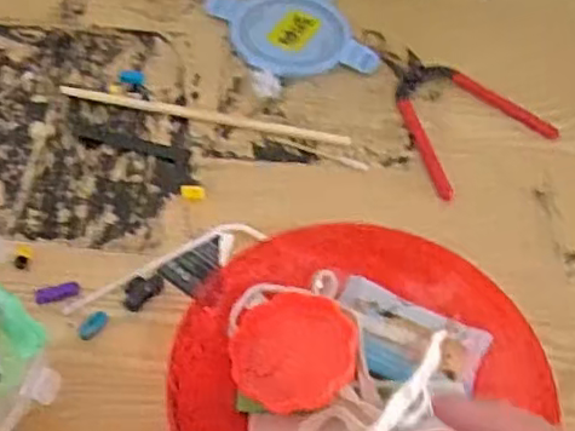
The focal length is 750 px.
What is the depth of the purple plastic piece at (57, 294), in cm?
47.2
